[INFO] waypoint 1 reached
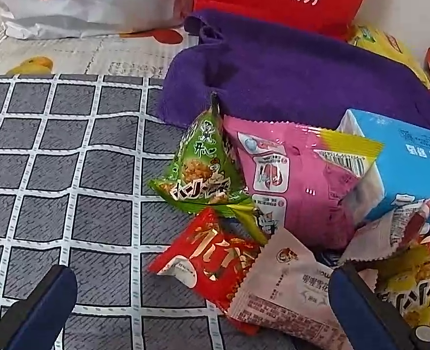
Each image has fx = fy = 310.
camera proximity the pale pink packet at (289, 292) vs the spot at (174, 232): pale pink packet at (289, 292)
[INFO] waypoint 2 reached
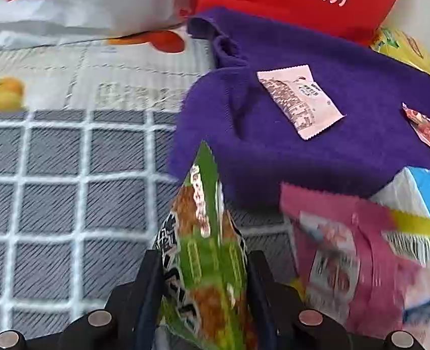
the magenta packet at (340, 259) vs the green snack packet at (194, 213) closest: green snack packet
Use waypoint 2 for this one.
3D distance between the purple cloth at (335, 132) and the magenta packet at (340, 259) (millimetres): 161
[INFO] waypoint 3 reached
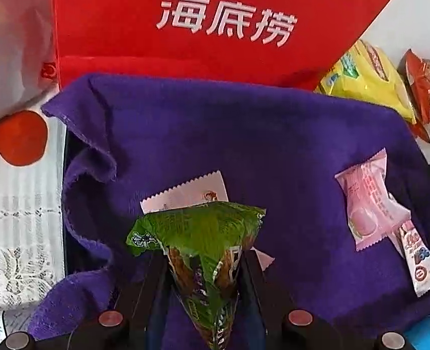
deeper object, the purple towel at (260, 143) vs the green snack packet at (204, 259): purple towel
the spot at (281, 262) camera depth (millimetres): 203
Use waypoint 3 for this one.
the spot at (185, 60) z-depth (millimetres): 209
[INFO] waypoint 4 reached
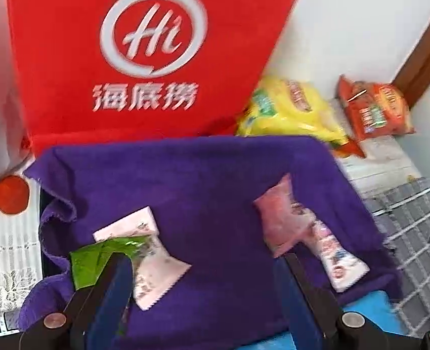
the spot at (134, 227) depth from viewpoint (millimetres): 261
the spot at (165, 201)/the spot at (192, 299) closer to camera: spot at (192, 299)
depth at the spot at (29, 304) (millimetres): 172
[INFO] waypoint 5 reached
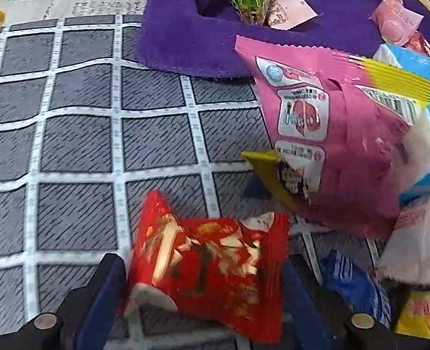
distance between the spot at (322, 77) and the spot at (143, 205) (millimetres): 94
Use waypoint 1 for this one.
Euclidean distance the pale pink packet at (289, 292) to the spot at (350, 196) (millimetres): 96
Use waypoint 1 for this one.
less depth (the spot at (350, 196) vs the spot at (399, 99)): spot at (350, 196)
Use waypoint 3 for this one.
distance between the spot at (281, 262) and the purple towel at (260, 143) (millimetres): 97
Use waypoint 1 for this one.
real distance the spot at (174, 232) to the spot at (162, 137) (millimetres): 86
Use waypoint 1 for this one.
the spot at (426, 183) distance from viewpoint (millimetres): 186
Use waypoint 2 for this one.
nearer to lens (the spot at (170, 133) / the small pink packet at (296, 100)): spot at (170, 133)
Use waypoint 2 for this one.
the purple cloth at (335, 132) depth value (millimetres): 258
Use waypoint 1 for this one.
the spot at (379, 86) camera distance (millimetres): 384
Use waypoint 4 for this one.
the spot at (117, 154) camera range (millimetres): 298
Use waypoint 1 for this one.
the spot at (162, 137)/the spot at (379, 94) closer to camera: spot at (162, 137)
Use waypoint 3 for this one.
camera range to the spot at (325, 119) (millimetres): 278
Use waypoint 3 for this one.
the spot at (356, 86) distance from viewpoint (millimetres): 294
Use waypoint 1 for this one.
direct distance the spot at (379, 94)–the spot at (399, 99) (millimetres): 36
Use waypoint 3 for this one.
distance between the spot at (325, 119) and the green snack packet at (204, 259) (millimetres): 223
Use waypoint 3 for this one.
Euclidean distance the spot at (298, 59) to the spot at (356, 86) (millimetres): 107
